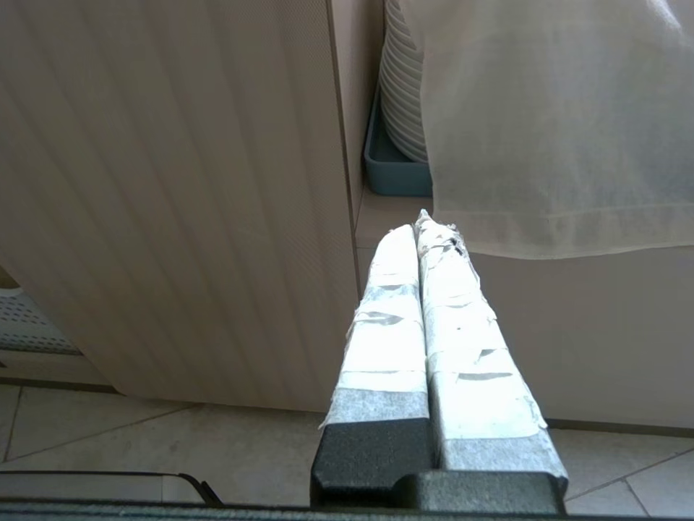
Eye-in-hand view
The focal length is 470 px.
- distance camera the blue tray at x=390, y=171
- 463 mm
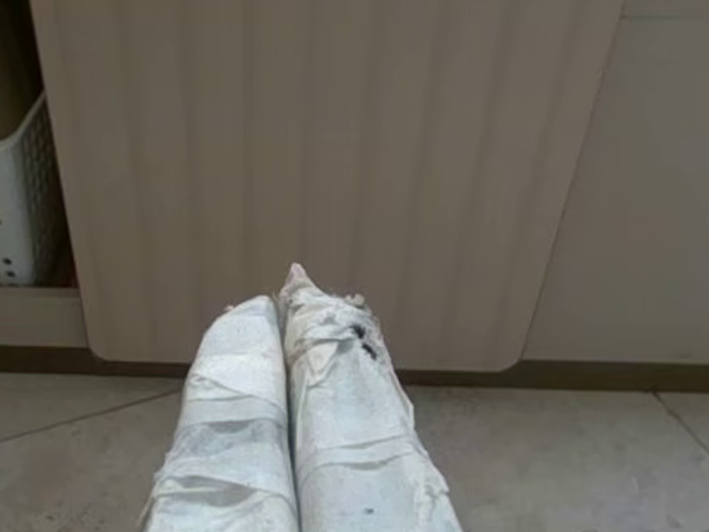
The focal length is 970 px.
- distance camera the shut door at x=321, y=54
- 713 mm
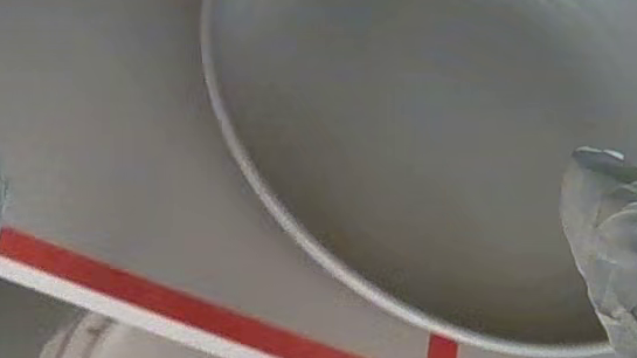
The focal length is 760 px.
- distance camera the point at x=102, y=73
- 249 mm
